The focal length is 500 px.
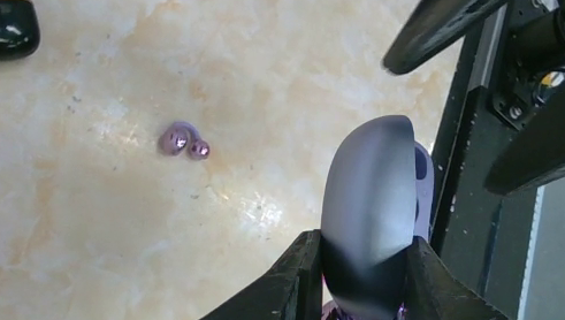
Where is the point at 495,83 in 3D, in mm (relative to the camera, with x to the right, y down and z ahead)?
(228, -83, 508)

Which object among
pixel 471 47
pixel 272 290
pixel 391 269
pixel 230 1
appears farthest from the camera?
pixel 471 47

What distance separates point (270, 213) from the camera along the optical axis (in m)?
0.357

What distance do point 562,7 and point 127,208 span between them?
456mm

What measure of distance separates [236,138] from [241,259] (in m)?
0.084

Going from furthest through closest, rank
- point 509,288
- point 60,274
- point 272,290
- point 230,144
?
point 509,288, point 230,144, point 60,274, point 272,290

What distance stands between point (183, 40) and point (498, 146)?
333mm

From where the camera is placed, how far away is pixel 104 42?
0.329 m

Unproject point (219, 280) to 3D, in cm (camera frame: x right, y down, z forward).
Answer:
(-4.0, 7.8, 32.8)

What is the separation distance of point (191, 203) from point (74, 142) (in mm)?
75

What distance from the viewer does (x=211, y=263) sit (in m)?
0.328

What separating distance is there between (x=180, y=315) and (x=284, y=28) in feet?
0.743

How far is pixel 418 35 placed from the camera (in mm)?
129

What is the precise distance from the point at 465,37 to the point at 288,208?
0.979 ft

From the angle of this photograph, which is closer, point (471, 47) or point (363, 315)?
point (363, 315)

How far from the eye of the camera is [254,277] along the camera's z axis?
1.116ft

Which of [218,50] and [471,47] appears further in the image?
[471,47]

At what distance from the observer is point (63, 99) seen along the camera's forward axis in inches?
12.20

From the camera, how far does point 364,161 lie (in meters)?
0.136

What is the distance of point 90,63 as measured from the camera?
0.322m

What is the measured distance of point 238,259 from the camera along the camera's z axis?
0.338 meters

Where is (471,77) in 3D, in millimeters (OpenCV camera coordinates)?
(201, -88, 511)

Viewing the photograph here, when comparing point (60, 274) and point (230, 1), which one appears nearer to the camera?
point (60, 274)
